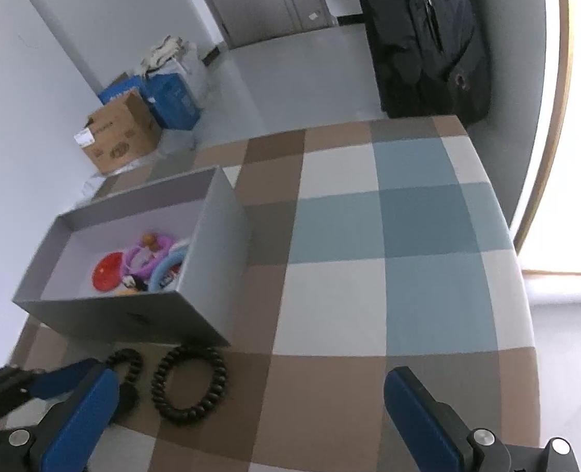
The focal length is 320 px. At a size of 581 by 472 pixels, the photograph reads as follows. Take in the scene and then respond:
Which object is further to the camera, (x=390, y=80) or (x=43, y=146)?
(x=43, y=146)

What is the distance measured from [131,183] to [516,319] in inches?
15.71

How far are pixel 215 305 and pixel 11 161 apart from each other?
1.102m

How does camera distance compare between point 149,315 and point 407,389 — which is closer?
point 407,389

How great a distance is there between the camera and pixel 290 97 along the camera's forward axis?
1319 millimetres

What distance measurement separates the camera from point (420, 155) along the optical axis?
0.244m

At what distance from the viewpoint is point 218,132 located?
128.2 cm

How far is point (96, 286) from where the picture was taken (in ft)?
0.803

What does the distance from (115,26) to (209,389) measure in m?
1.763

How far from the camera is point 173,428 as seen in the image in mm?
152

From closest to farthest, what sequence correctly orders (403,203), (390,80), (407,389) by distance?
(407,389) < (403,203) < (390,80)

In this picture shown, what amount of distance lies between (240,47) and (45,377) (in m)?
2.612

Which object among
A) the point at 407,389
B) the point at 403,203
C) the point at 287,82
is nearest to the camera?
the point at 407,389

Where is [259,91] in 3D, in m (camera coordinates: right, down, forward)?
(-0.136, -0.717, 1.461)

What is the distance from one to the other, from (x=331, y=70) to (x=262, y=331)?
1.545 meters

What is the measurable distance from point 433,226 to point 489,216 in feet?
0.143

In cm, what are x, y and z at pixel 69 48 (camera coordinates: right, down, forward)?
(-89.8, -85.5, 95.1)

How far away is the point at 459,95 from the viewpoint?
34.8cm

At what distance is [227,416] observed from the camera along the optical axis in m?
0.151

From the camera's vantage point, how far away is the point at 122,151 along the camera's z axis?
1.042 m

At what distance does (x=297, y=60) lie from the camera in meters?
1.634

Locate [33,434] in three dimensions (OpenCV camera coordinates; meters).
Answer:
(-0.066, 0.050, 0.050)

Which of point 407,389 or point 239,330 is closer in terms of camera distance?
point 407,389
